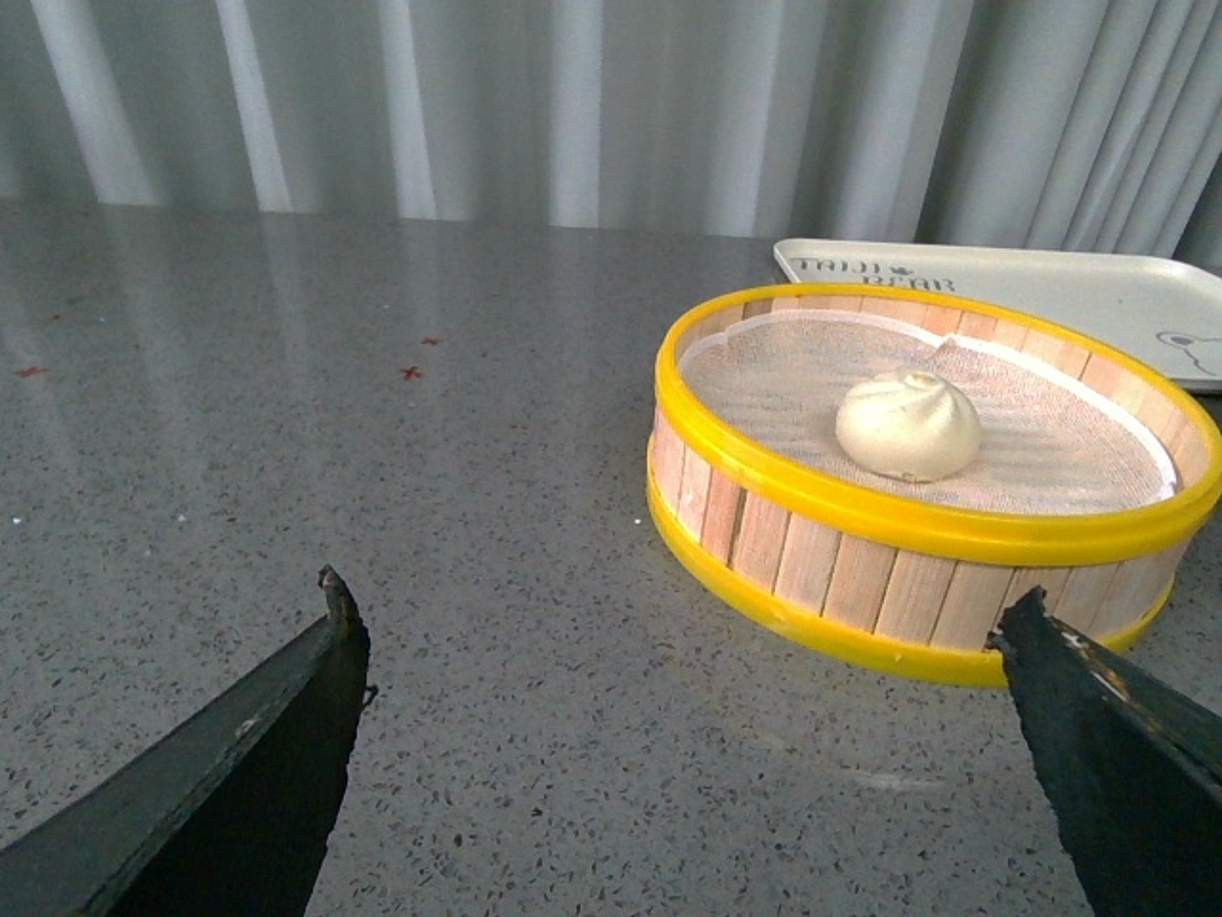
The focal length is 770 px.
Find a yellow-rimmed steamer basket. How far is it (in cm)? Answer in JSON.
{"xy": [884, 581], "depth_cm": 24.3}
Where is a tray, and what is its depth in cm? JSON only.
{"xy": [1152, 306], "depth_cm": 62.5}
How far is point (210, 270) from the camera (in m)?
0.597
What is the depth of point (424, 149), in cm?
68.9
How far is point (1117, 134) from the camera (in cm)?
67.6
